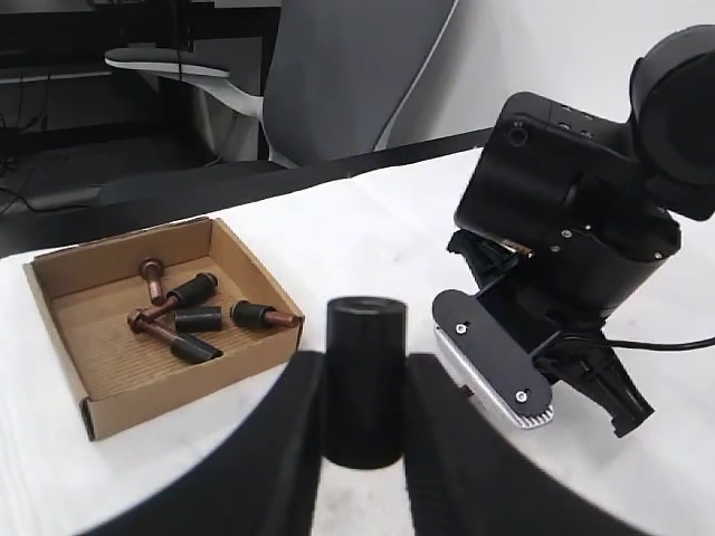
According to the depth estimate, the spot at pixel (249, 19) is 51.1 inches from the camera.
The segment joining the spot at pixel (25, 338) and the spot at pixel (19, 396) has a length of 2.1 inches.
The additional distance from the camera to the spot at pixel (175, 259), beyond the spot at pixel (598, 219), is 8.7 inches.
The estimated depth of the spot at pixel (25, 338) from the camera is 15.9 inches.
